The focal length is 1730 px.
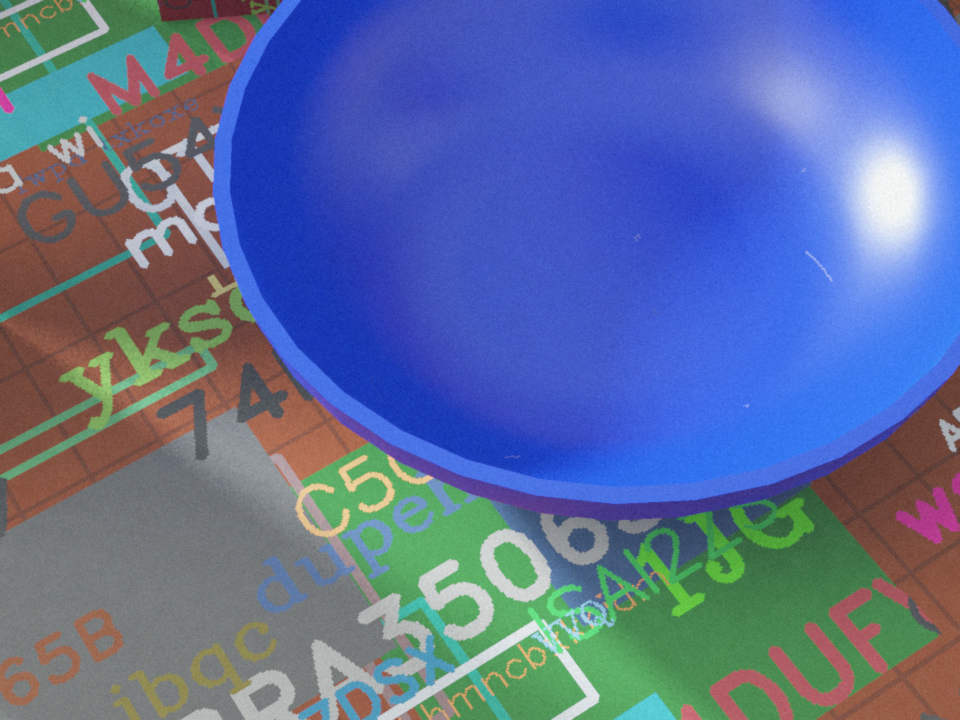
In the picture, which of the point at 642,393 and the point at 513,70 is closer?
the point at 642,393

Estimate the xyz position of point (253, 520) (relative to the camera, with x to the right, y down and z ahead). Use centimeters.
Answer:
(-4.1, 2.9, 31.6)

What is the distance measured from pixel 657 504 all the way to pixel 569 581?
41 mm

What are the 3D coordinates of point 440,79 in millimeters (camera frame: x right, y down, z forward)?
(-8, -58, 356)

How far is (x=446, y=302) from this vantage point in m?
0.336

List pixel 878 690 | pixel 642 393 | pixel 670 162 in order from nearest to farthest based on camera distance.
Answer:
pixel 878 690 → pixel 642 393 → pixel 670 162

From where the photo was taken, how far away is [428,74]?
0.355m

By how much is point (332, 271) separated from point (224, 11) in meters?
0.083

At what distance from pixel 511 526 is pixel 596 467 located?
19mm

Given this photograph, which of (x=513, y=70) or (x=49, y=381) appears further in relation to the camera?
(x=513, y=70)

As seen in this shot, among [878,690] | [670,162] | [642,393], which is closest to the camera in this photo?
[878,690]

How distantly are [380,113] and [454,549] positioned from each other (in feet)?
0.306

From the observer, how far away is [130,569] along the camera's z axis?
0.311 m

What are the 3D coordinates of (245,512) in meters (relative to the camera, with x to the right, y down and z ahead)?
(-0.043, 0.028, 0.317)

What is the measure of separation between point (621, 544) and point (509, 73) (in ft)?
0.350

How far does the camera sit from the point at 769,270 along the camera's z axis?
1.114 ft

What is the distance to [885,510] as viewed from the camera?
0.315 metres

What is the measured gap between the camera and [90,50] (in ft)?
1.242

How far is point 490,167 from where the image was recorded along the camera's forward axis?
1.162ft

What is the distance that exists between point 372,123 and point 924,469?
0.418 feet

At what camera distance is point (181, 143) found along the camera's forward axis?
0.364 meters

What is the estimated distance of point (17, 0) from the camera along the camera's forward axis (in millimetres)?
387

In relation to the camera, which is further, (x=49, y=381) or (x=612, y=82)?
(x=612, y=82)
